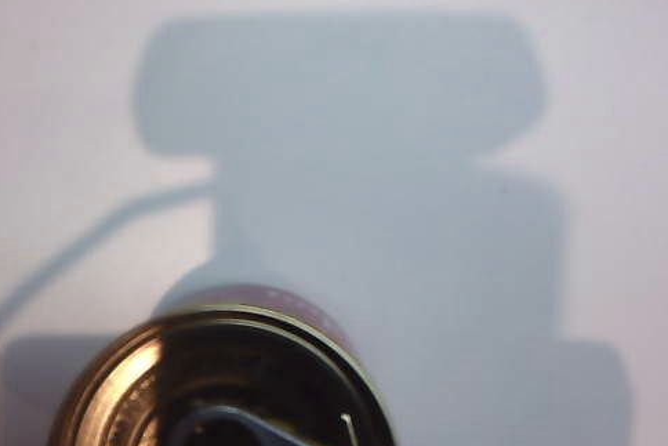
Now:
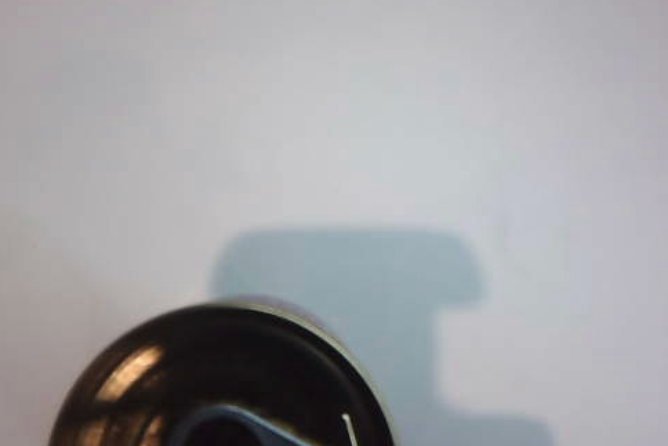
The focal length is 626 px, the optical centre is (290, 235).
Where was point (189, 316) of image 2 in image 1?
moved
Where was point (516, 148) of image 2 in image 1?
out of view
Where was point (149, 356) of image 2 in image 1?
moved
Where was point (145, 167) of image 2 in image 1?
out of view
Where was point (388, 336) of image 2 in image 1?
out of view
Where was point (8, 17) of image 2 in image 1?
out of view
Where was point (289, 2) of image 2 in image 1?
out of view
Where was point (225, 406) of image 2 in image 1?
moved
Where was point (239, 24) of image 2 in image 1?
out of view
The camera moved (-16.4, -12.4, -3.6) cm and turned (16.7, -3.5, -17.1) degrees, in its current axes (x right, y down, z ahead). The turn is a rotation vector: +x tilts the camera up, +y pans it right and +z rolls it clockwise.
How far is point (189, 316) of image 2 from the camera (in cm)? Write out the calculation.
In image 1: it moved, so can't triangulate
Depth by eye: about 10.5 cm
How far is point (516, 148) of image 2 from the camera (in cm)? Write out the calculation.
In image 1: out of view, so can't triangulate
Depth by eye: about 22.2 cm
